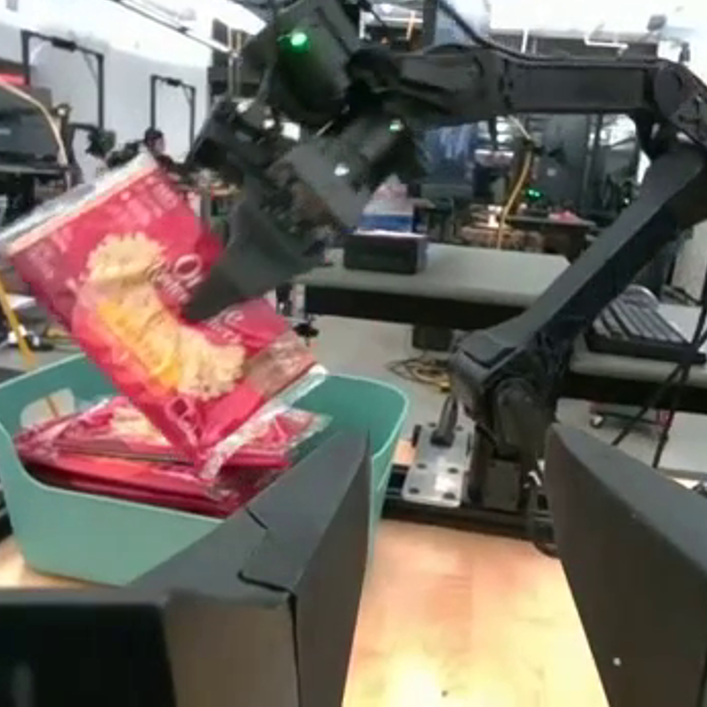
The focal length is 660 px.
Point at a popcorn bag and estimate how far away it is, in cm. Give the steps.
Position in the image: (111, 250)
Endpoints: (68, 195), (257, 428)
Span in the image = √((257 − 68)² + (428 − 195)²) = 300 px
Physical span ≈ 17.8 cm
Depth = focal length × physical span / span in the image = 660 × 17.8 / 300 = 39.2 cm
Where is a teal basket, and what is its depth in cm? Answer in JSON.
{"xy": [97, 540], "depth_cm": 41.8}
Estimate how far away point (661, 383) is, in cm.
86.6
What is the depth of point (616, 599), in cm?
7.8
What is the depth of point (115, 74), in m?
5.137
